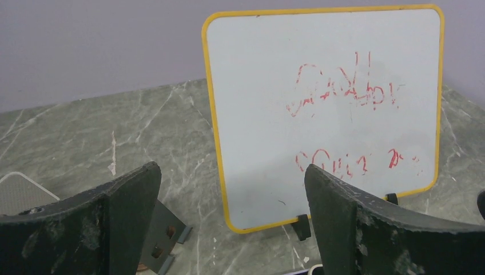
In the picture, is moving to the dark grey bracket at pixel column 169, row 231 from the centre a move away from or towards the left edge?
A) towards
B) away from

A

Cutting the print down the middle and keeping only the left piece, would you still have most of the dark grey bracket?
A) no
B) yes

B

